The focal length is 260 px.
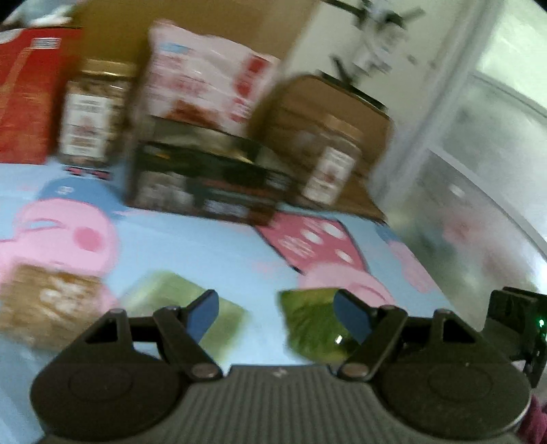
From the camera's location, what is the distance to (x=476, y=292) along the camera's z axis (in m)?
0.49

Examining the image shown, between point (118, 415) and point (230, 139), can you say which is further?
point (230, 139)

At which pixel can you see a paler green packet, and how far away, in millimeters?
[178,294], 190 millimeters

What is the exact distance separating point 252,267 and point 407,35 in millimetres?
668

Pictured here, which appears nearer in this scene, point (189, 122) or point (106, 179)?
point (106, 179)

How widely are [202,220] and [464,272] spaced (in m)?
0.61

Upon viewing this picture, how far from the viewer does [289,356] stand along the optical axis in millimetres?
204

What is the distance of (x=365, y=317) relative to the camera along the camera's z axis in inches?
4.14

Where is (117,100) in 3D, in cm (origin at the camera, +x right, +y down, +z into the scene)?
(-21.6, -17.9, 25.3)

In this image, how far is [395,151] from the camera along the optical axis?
0.66 m

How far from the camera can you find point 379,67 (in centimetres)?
42.2

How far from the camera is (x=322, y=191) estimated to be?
17.49 inches

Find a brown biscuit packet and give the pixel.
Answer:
(48, 301)

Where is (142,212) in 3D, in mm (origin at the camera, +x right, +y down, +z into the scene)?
(-158, -25, 263)

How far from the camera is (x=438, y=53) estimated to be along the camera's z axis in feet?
1.62

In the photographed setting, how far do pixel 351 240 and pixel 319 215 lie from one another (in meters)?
0.08

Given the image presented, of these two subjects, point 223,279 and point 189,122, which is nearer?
point 223,279

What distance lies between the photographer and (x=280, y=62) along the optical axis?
1.349 feet

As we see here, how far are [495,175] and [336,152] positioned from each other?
424mm
